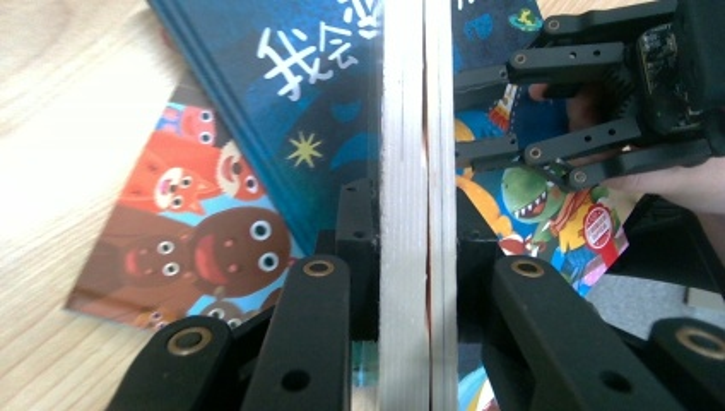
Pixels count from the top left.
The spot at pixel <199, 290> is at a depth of 0.169m.
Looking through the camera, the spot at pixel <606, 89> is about 0.204m away.
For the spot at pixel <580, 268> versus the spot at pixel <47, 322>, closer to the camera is the spot at pixel <47, 322>.
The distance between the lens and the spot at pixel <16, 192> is 0.157m.
